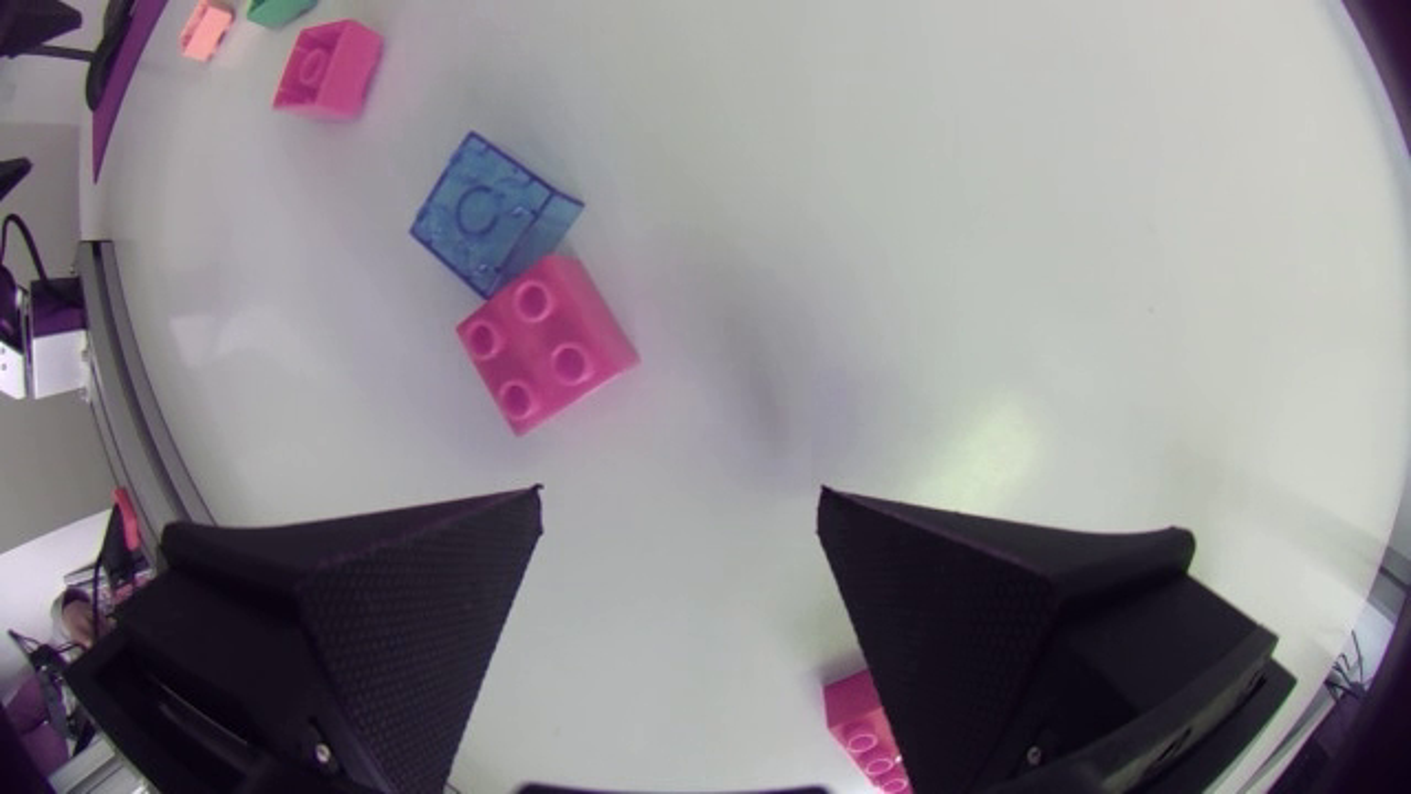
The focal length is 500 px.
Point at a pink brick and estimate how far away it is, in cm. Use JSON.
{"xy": [545, 342], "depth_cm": 10.7}
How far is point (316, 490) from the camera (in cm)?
15.3
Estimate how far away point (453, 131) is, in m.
0.12
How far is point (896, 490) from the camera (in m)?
0.12
